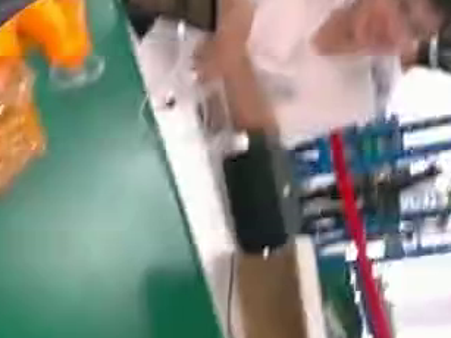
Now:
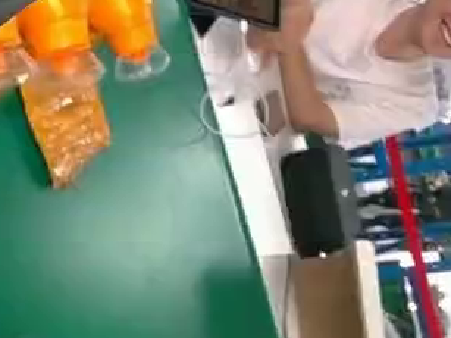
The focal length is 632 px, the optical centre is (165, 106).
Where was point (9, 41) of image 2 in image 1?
out of view
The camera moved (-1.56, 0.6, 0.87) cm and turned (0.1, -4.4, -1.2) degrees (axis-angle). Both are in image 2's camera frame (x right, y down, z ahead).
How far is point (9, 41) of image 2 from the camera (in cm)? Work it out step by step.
Match in image 1: out of view, so can't triangulate
Depth by eye ≈ 43.0 cm
